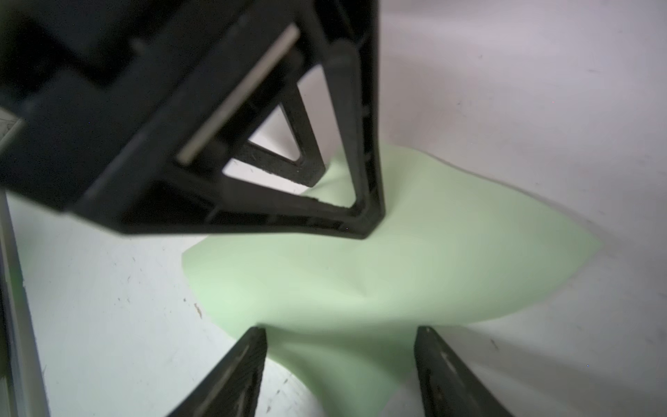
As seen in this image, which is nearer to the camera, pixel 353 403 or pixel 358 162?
pixel 358 162

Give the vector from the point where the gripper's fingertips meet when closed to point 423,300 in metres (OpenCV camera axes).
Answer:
(0.037, -0.013, 0.005)

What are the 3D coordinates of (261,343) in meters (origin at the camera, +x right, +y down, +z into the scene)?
(-0.030, 0.052, 0.096)

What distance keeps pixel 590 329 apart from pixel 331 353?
97 mm

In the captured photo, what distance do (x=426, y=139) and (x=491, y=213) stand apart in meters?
0.046

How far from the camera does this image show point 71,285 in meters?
0.187

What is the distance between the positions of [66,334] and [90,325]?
2.6cm

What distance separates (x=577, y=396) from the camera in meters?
0.078

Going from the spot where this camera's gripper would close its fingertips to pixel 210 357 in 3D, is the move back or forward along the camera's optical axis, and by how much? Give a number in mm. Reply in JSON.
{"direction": "forward", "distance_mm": 31}

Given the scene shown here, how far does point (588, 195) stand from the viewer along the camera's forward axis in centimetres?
9.3

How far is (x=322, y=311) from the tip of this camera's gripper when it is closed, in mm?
18

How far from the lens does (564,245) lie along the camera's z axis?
91 millimetres

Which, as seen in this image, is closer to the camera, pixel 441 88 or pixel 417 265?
pixel 417 265

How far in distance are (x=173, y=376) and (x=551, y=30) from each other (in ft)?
0.870

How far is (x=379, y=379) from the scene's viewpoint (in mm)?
99

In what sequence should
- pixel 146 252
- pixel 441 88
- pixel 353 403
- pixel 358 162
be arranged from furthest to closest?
1. pixel 146 252
2. pixel 441 88
3. pixel 353 403
4. pixel 358 162

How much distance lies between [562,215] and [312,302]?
112mm

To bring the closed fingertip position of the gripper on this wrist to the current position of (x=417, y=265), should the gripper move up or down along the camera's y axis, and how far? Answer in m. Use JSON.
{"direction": "up", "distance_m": 0.026}

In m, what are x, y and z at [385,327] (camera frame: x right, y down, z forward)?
(0.022, 0.050, 0.103)

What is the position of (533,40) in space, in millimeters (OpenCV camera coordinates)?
(102, -80, 120)

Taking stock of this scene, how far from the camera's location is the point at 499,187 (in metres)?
0.105

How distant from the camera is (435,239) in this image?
107 mm

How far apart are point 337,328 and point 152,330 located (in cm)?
12.2

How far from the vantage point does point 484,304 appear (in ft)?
0.308

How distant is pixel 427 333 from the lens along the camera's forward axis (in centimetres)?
8.6

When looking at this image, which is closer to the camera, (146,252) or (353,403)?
(353,403)

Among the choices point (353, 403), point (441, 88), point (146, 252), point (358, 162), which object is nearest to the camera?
point (358, 162)
